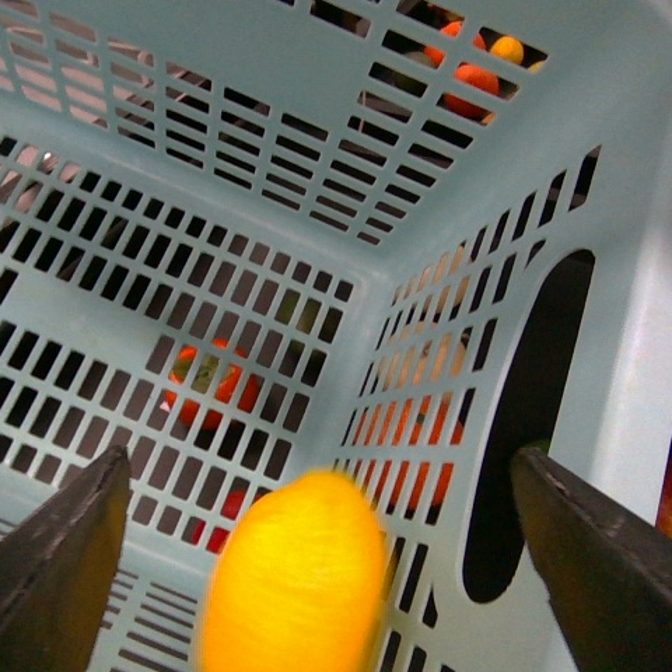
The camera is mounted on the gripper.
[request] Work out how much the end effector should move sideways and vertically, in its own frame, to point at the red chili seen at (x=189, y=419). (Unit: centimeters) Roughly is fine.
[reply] 6 cm to the left, then 13 cm down.
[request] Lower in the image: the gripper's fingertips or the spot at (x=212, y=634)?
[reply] The spot at (x=212, y=634).
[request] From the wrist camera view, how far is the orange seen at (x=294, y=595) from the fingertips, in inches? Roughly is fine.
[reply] 4 in.
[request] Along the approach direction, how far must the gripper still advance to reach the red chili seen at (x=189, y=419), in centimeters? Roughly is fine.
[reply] 18 cm.
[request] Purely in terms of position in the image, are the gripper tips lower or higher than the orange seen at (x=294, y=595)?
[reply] Higher.
